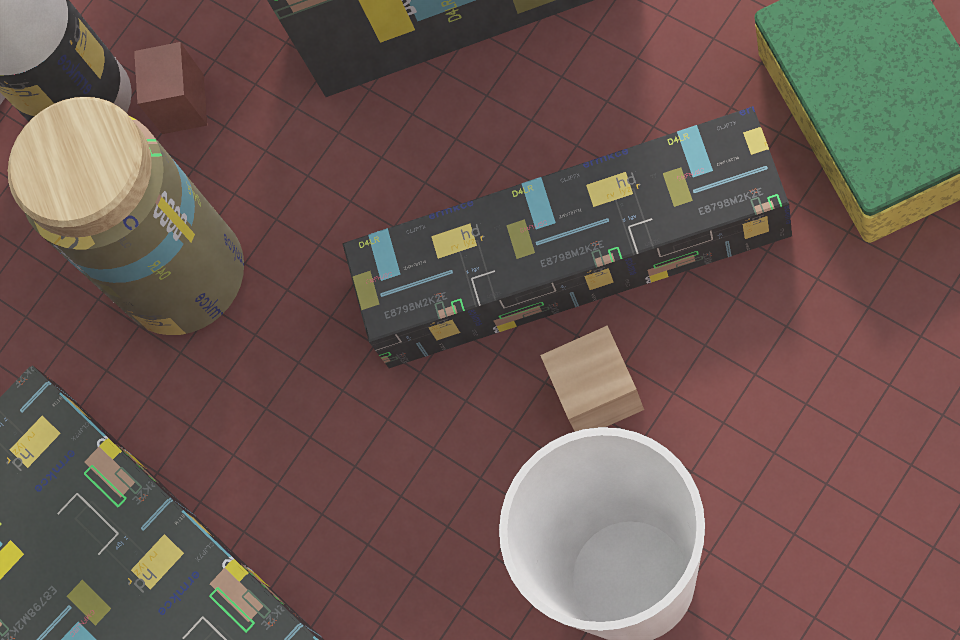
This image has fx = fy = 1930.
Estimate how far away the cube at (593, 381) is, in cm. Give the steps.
True size ≈ 3.0 cm
Edges: (559, 397), (626, 367)
Apparent size = √((626 - 559)² + (397 - 367)²) = 73 px
Depth = focal length · true size / apparent size = 1930 · 3.0 / 73 = 79.3 cm
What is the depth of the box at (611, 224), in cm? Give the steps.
True size ≈ 18.4 cm
Edges: (360, 308), (776, 169)
Apparent size = √((776 - 360)² + (308 - 169)²) = 439 px
Depth = focal length · true size / apparent size = 1930 · 18.4 / 439 = 80.9 cm
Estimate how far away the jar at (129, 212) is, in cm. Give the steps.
True size ≈ 5.9 cm
Edges: (78, 269), (175, 163)
Apparent size = √((175 - 78)² + (269 - 163)²) = 144 px
Depth = focal length · true size / apparent size = 1930 · 5.9 / 144 = 79.1 cm
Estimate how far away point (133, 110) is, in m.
0.915
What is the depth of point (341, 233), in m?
0.874
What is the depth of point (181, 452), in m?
0.854
